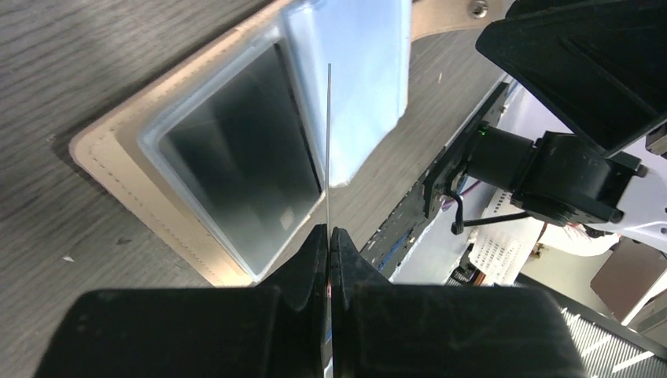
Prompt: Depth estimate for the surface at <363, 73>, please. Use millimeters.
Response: Looks like 164 mm.

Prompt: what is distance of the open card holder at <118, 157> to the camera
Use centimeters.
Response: The depth is 9.3 cm.

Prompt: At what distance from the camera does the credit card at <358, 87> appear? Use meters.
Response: Roughly 0.165 m from the viewpoint.

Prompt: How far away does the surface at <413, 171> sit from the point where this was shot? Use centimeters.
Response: It's about 30.6 cm away.

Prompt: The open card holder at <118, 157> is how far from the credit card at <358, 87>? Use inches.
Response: About 4.3 in, straight-line.

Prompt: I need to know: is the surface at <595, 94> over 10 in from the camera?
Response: nope

